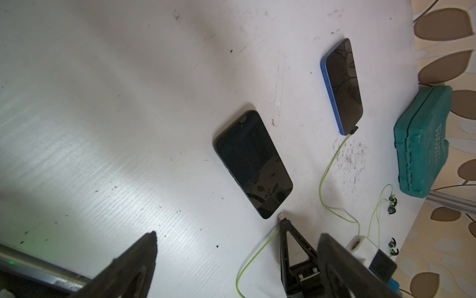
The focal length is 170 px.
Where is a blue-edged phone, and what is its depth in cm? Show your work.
Location: (338, 65)
Opposite edges: (334, 47), (350, 132)
Apparent size = sqrt((350 - 334)**2 + (132 - 47)**2) = 86 px
Actual size ~ 14.8 cm
Depth = focal length * actual size / apparent size = 170 * 14.8 / 86 = 29.3 cm
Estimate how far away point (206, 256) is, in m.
0.22
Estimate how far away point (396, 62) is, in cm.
38.2
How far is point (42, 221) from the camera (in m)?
0.14
